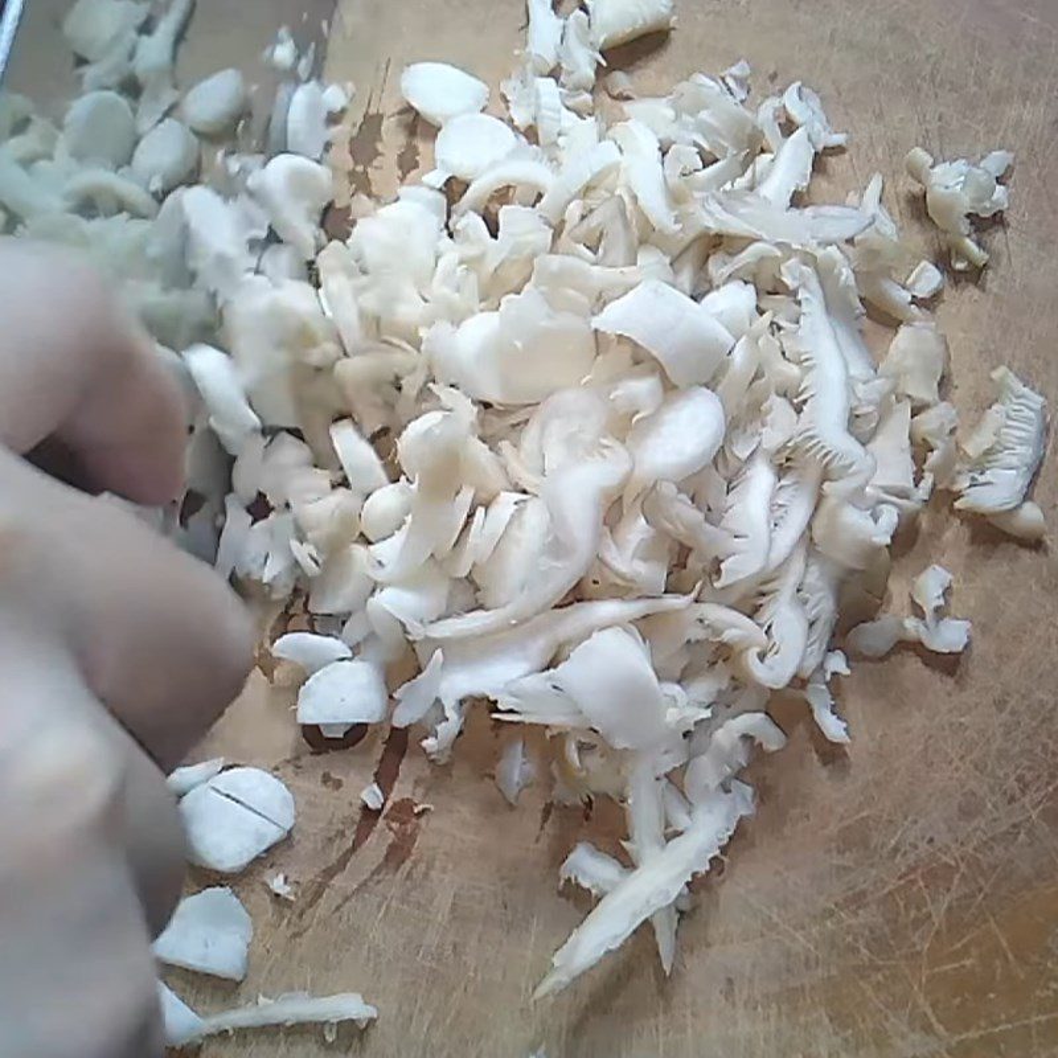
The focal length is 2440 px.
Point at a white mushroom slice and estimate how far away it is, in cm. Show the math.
Position in the image: (823, 382)
Opposite edges: (799, 263), (839, 475)
Apparent span = sqrt((839 - 799)^2 + (475 - 263)^2) = 216 px
Physical span ≈ 4.3 cm
Distance from the camera = focal length * physical span / apparent span = 2440 * 4.3 / 216 = 48.6 cm
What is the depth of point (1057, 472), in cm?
49.8
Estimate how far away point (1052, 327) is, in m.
0.51
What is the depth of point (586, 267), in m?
0.48
